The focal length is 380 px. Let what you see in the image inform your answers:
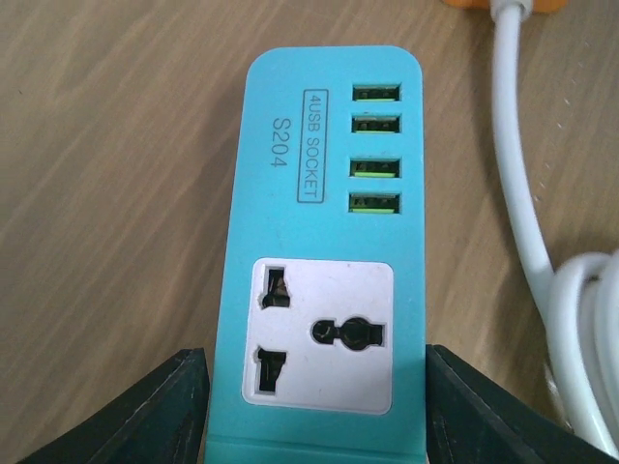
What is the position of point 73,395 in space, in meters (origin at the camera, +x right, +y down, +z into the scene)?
(-0.075, 0.051, 0.120)

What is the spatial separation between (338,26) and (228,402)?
134mm

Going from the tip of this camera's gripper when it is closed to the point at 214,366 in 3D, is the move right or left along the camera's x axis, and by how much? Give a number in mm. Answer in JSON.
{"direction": "left", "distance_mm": 23}

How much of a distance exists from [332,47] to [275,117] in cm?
2.6

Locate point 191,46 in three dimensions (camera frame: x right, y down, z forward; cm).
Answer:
(-4.5, -7.3, 14.6)

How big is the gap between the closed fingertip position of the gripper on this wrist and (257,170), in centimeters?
5.3

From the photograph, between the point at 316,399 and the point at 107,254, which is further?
the point at 107,254

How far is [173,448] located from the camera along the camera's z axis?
8.3cm

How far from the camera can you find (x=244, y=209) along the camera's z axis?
9.7cm

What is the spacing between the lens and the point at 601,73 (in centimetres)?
13.3

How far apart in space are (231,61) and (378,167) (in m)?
0.08

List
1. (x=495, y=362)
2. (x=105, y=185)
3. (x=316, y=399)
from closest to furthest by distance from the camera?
(x=316, y=399), (x=495, y=362), (x=105, y=185)

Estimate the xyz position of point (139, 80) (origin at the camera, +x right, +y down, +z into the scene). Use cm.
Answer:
(-6.4, -5.9, 14.4)

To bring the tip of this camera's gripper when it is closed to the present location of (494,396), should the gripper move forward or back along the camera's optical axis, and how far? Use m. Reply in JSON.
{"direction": "back", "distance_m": 0.027}

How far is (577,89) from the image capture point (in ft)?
0.43

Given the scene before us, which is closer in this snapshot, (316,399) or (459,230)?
(316,399)

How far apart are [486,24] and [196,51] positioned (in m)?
0.11

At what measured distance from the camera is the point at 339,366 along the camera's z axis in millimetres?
86

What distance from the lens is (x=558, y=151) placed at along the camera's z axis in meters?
0.13

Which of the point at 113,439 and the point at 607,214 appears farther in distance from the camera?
the point at 607,214

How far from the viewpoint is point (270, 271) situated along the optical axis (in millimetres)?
93

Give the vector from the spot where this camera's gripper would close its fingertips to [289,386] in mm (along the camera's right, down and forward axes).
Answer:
(-5, 0, -10)

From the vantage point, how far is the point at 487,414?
0.213ft

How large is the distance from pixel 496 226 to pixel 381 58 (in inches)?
2.56

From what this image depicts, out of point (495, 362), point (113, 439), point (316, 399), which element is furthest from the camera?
point (495, 362)

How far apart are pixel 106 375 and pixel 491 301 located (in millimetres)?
125

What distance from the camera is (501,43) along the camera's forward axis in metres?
0.13
